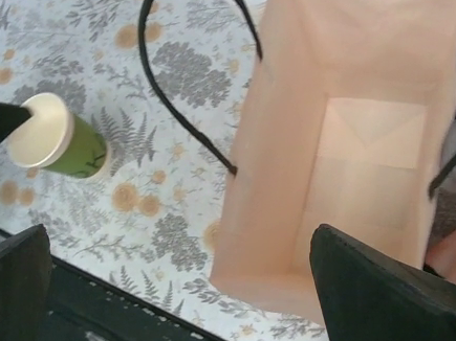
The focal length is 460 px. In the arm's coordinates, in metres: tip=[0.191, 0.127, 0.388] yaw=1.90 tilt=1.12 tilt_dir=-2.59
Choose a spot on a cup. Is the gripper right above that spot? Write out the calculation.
Cup: pixel (56, 143)
Where the gripper would land: (335, 254)
Gap right in the picture ≈ -0.275 m
Gap up in the picture ≈ 0.124 m
Picture right, in the arm's axes = (cos(yaw), sin(yaw)) = (cos(1.90), sin(1.90)) = (-0.323, 0.946)
Picture up, in the arm's axes = (-sin(yaw), cos(yaw)) = (-0.946, -0.323)
Move = gap right · picture right + gap up · picture up = -0.275 · (-0.323, 0.946) + 0.124 · (-0.946, -0.323) = (-0.028, -0.300) m
Target = tip + move = (0.191, 0.127) + (-0.028, -0.300) = (0.163, -0.173) m
Length of the move = √((-0.028)² + (-0.300)²) = 0.301 m
Lined up (within 0.02 m)? 0.301 ≥ 0.02, so no
